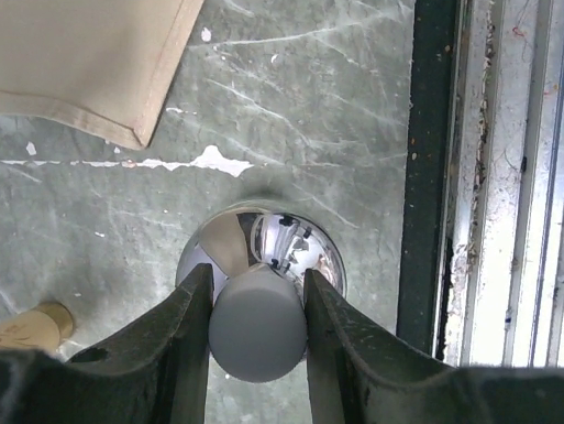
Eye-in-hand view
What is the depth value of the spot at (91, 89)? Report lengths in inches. 10.7
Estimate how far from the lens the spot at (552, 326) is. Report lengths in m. 0.297
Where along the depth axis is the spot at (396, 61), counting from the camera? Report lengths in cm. 28.2
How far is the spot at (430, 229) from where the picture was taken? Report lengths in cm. 29.8
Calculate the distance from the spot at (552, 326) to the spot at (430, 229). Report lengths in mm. 107
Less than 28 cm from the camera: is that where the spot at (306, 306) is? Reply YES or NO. YES
